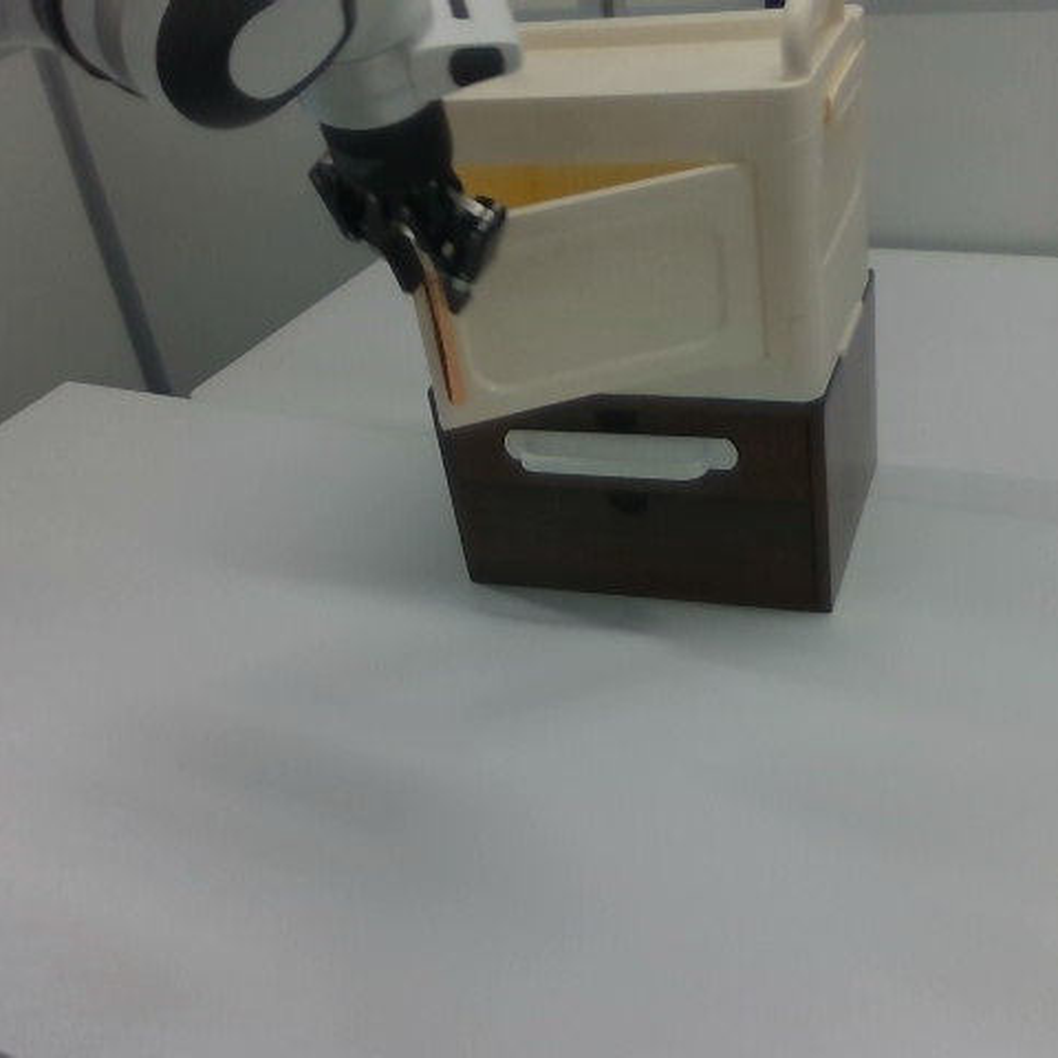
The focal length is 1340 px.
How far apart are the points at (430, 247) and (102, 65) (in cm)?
24.4
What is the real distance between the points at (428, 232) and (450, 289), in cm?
5.6
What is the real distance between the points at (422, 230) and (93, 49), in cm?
23.8
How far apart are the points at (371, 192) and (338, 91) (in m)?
0.081
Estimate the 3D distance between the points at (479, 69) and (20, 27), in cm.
23.8
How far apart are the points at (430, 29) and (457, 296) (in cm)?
20.4
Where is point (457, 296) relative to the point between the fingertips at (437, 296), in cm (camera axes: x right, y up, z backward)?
1.6, -0.4, 2.6
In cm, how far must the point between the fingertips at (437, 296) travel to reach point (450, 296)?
3.3
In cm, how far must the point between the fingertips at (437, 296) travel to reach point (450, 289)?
3.7
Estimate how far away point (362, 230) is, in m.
0.893
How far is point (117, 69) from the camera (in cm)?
65.0
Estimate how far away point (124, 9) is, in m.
0.622
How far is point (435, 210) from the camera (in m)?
0.829
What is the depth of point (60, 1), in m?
0.648
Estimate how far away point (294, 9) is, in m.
0.636
